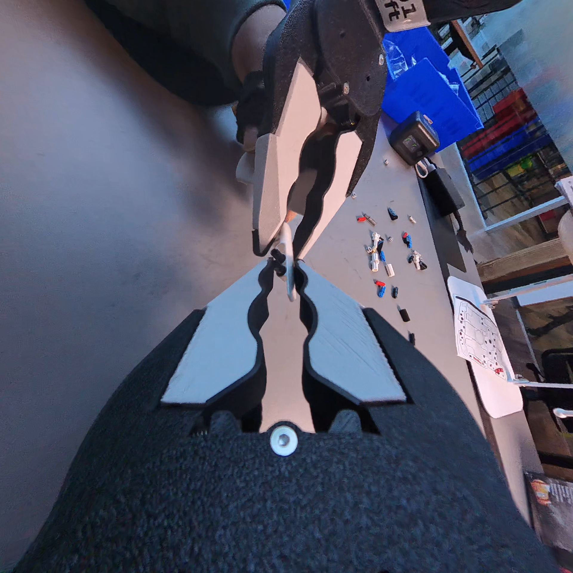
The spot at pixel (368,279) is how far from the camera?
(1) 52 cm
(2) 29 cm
(2)
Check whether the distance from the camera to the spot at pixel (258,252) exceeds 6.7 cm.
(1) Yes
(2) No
(1)
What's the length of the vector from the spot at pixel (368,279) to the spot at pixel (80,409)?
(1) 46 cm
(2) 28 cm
(2)
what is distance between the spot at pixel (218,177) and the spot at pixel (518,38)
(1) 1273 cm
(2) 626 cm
(2)
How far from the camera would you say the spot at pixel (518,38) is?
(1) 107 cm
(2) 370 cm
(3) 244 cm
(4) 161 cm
(2)
